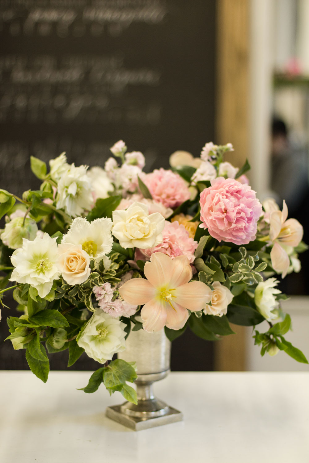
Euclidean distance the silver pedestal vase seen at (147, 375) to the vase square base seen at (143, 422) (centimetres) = 6.2
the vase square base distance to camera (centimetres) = 94.3
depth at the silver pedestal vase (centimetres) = 97.5
